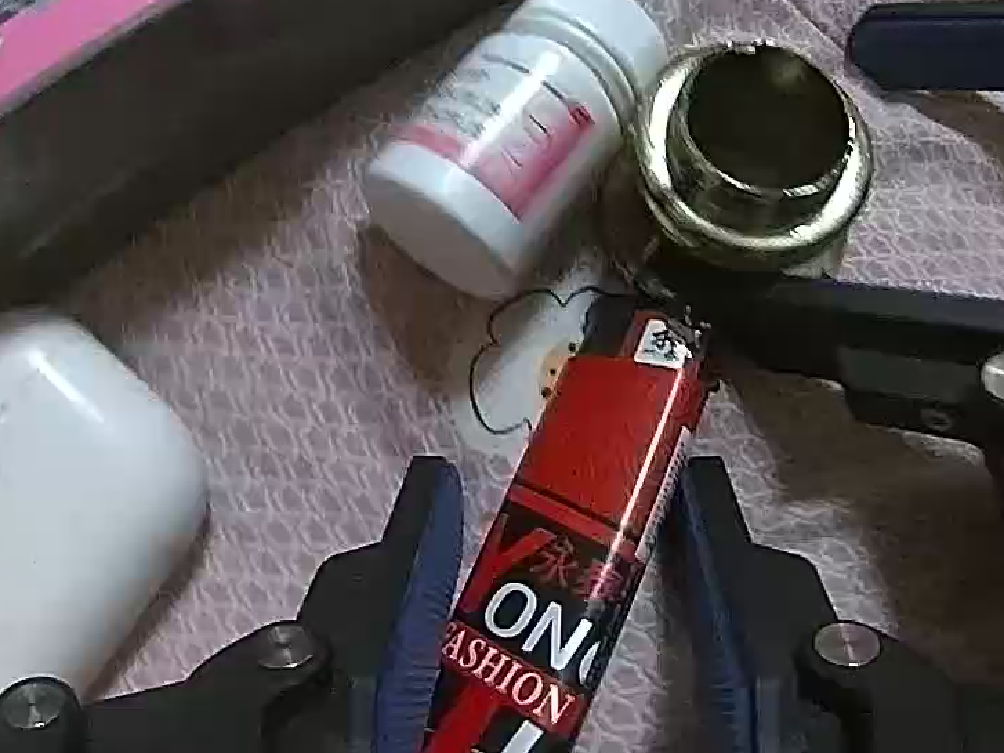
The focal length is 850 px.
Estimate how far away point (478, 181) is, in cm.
11.0
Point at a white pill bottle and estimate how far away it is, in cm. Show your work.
Position in the image: (515, 134)
Opposite edges: (447, 75), (596, 184)
Apparent size = √((596 − 447)² + (184 − 75)²) = 185 px
Physical size ≈ 2.6 cm
Distance = focal length × physical size ÷ apparent size = 850 × 2.6 ÷ 185 = 11.9 cm
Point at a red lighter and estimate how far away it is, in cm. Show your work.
Position in the image: (577, 563)
Opposite edges: (483, 541), (633, 601)
Apparent size = √((633 − 483)² + (601 − 541)²) = 162 px
Physical size ≈ 2.1 cm
Distance = focal length × physical size ÷ apparent size = 850 × 2.1 ÷ 162 = 11.0 cm
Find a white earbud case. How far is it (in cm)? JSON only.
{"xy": [18, 514], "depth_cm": 8.8}
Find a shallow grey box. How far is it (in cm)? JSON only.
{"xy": [177, 134], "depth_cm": 10.8}
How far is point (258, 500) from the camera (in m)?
0.110
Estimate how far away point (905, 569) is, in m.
0.114
